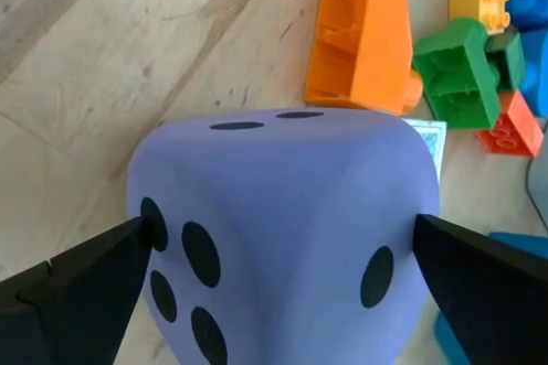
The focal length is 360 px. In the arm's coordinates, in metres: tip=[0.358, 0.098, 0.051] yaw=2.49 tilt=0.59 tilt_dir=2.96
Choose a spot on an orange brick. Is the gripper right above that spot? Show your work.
Orange brick: pixel (360, 40)
Spot straight below the gripper: (280, 229)
Gap right in the image ≈ 0.058 m
Gap up in the image ≈ 0.068 m
Image right, in the arm's axes = (cos(yaw), sin(yaw)) = (cos(2.49), sin(2.49)) = (-0.795, 0.606)
Image up, in the arm's axes = (-sin(yaw), cos(yaw)) = (-0.606, -0.795)
Move = gap right · image right + gap up · image up = 0.058 · (-0.795, 0.606) + 0.068 · (-0.606, -0.795) = (-0.087, -0.019) m
Target = tip + move = (0.358, 0.098) + (-0.087, -0.019) = (0.271, 0.079) m
Length of the move = √((-0.087)² + (-0.019)²) = 0.089 m
Lined up (within 0.02 m)? 0.089 ≥ 0.02, so no
